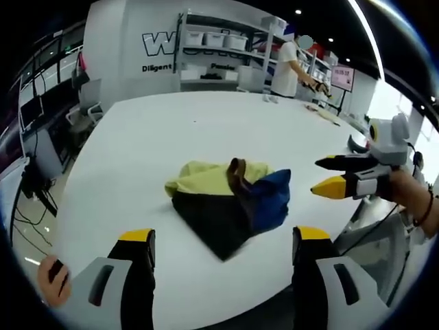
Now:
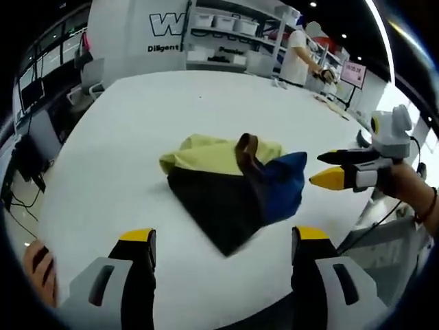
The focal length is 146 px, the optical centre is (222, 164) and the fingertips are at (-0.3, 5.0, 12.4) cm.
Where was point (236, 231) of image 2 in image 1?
[228, 241]
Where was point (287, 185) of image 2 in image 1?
[273, 199]
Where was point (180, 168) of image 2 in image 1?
[182, 193]
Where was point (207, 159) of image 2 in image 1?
[203, 183]
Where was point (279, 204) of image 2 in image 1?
[266, 217]
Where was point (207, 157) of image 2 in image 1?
[203, 181]
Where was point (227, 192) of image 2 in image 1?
[221, 209]
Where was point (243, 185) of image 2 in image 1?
[233, 203]
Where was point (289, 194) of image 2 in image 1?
[275, 207]
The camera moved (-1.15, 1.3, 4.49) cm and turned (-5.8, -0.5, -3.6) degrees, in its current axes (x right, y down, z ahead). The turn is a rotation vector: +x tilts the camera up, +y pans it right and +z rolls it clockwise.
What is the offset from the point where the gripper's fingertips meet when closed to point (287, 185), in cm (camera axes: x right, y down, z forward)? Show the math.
Same point in image 1: (273, 199)
Lens distortion: too large to triangulate
Depth by eye ≈ 22.1 cm
Right of the camera ≈ 10.7 cm
Down from the camera ≈ 3.4 cm
Offset = (right, down, depth) - fingertips = (10.7, 3.4, 22.1) - (-0.3, 5.0, 12.4) = (11.0, -1.6, 9.7) cm
Is that point where the fingertips would close? no
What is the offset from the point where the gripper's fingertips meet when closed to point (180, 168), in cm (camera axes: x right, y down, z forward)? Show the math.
Same point in image 1: (182, 193)
Lens distortion: small
Corrected for the turn = (182, 193) rotated by (5.8, 0.5, 3.6) degrees = (183, 175)
Parallax in y = 175 - 168 = 7 px, too small to triangulate
Depth by eye ≈ 19.4 cm
Right of the camera ≈ -5.8 cm
Down from the camera ≈ 0.5 cm
Offset = (right, down, depth) - fingertips = (-5.8, 0.5, 19.4) - (-0.3, 5.0, 12.4) = (-5.5, -4.5, 7.0) cm
Is that point where the fingertips would close? no
